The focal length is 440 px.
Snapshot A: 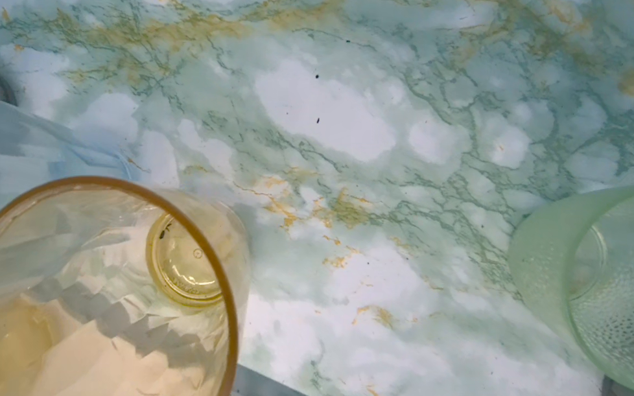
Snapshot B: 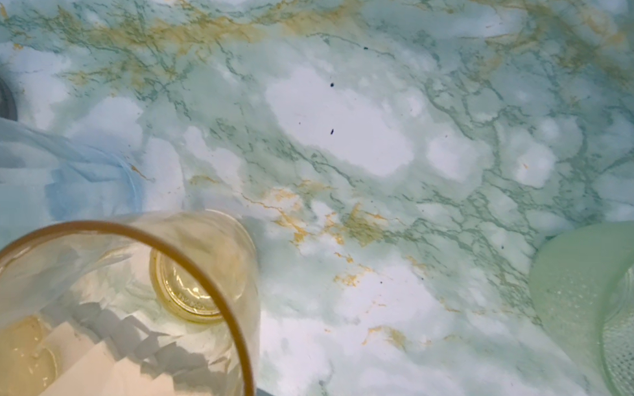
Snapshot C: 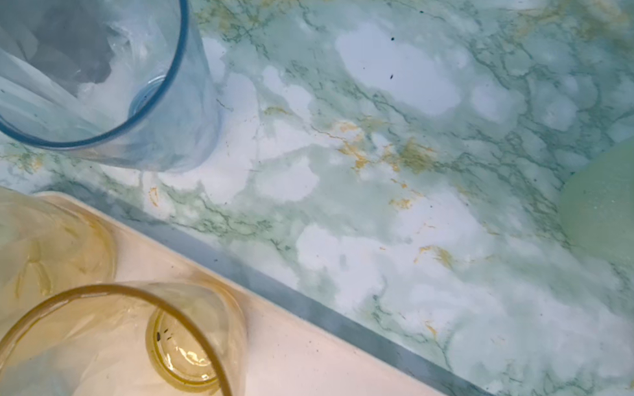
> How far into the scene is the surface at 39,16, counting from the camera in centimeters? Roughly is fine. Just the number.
17
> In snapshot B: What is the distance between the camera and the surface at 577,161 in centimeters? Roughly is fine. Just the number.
25
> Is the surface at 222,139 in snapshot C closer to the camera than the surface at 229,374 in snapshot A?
No
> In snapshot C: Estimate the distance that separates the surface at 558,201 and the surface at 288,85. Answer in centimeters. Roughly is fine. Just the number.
18
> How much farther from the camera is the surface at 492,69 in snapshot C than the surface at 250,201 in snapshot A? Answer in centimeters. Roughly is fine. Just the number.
5
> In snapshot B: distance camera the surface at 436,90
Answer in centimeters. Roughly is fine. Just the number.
25
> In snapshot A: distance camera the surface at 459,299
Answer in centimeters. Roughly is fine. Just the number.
26
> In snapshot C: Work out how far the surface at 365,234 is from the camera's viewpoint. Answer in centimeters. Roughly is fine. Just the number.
29
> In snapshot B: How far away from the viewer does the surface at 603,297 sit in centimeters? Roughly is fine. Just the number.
17
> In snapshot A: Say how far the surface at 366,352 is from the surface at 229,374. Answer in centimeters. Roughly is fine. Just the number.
16
